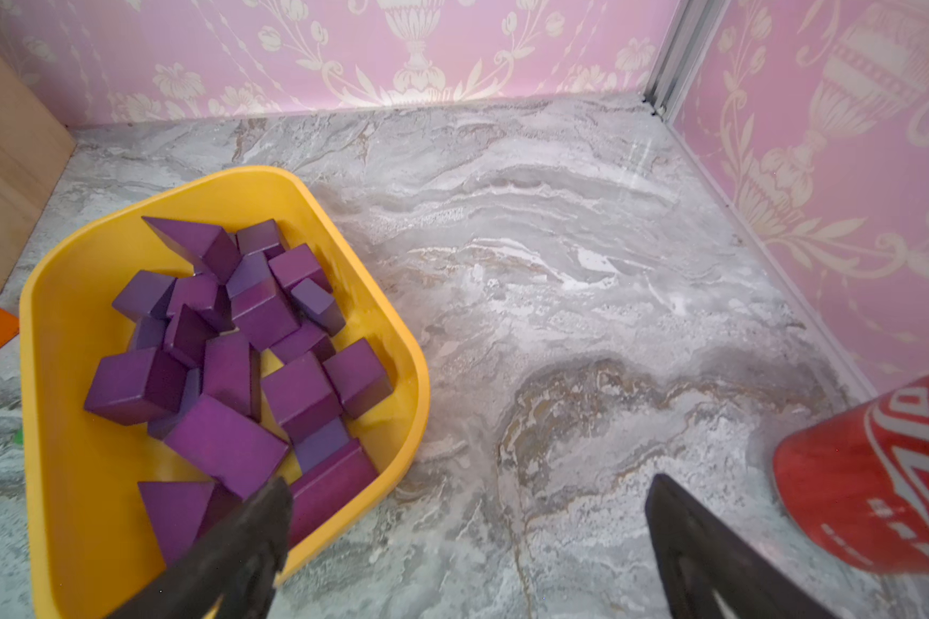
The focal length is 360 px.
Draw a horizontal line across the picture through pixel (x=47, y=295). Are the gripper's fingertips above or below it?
Below
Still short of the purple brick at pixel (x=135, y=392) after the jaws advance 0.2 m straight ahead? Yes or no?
No
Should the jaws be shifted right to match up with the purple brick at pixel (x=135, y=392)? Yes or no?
No
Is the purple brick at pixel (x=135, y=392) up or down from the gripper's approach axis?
Down
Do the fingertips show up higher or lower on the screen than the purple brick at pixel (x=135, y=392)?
Lower
